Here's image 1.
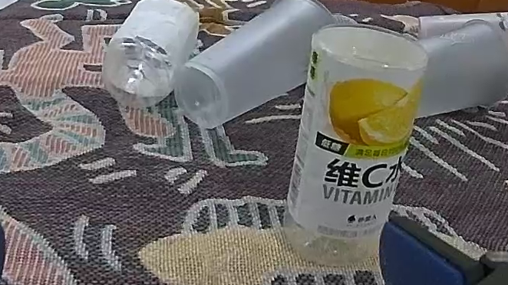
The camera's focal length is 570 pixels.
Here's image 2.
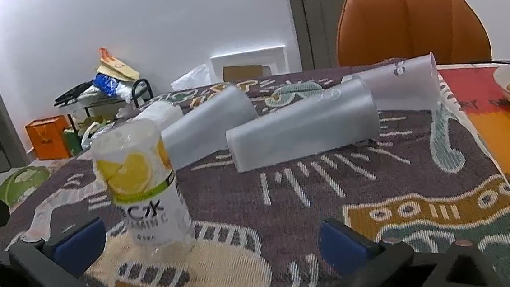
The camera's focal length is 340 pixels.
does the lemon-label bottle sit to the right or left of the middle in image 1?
right
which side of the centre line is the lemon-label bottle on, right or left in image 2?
left
